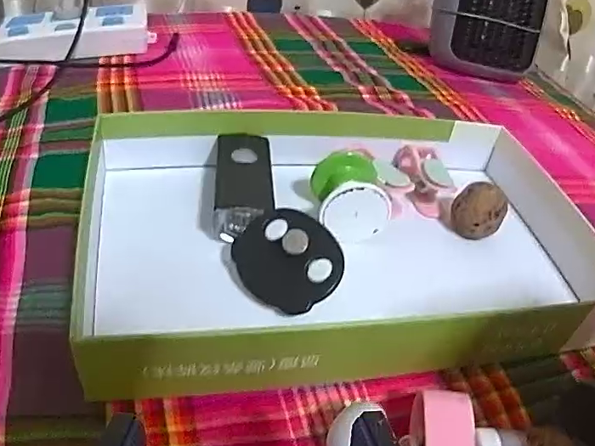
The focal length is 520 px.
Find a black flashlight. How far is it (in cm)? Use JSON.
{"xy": [244, 178], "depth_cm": 23.6}
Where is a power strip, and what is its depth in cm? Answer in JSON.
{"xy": [61, 31], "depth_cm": 37.2}
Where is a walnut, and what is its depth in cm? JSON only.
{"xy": [479, 210], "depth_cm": 24.2}
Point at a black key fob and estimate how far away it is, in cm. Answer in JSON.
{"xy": [291, 259], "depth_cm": 20.8}
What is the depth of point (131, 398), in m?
0.17
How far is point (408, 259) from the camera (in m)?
0.24
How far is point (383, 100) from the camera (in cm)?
36.9
